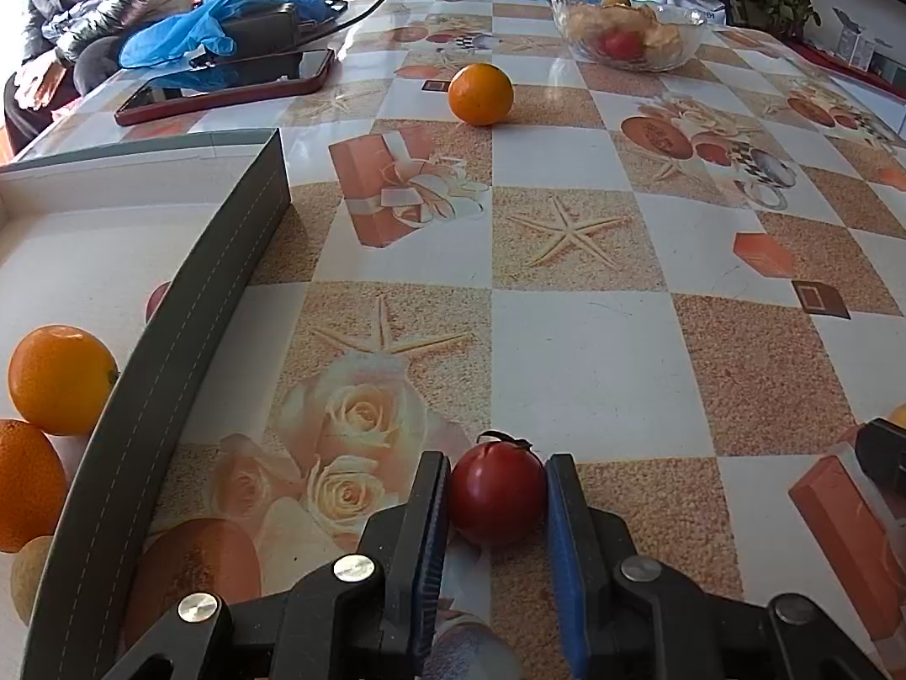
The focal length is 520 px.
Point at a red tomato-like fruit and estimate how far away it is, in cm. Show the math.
Pixel: (498, 483)
Edges: (497, 432), (497, 545)
Size in the image = 545 - 432 = 113 px
Actual size ≈ 2.5 cm
Distance from the camera = focal length × actual size / size in the image = 520 × 2.5 / 113 = 11.5 cm
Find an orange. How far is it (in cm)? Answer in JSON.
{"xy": [64, 373], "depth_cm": 10.6}
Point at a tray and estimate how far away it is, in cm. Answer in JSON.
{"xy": [73, 236], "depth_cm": 18.5}
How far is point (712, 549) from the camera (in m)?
0.117
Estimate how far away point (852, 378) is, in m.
0.156
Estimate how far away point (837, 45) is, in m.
1.626
